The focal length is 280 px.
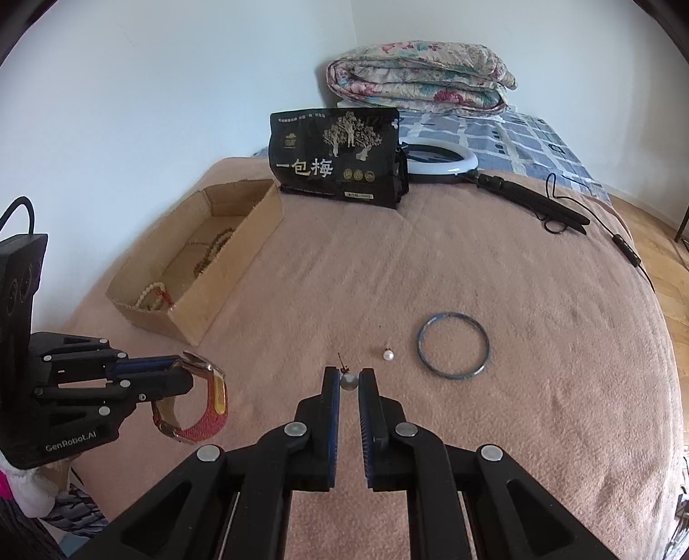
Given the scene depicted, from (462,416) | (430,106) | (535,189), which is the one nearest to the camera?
(462,416)

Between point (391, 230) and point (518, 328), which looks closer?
point (518, 328)

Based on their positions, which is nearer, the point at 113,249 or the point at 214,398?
the point at 214,398

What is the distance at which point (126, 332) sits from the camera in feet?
0.993

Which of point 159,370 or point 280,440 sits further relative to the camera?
point 159,370

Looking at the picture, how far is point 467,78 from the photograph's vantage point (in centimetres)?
77.1

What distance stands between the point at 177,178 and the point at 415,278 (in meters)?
0.612

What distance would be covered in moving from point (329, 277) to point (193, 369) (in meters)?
0.194

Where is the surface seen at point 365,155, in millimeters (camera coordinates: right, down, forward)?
(31, -183, 382)

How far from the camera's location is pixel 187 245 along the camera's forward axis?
41.5 cm

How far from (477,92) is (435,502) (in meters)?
1.203

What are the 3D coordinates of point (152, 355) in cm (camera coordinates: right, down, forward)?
(-23.2, 8.6, 27.0)

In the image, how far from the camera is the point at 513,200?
397 mm

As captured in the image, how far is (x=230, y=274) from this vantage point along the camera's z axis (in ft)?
1.020

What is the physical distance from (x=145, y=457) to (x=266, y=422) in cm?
14.5

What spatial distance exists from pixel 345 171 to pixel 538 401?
39.0 cm

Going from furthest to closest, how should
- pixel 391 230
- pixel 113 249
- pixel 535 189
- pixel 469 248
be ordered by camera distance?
pixel 113 249 > pixel 535 189 > pixel 391 230 > pixel 469 248

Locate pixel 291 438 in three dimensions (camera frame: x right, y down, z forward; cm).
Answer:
(-1.5, 4.3, 6.7)

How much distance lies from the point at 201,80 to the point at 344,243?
2.049ft

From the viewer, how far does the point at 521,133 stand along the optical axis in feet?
2.552

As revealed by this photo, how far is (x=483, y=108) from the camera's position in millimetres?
842

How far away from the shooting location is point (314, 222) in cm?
40.8

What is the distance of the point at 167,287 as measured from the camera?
345 millimetres
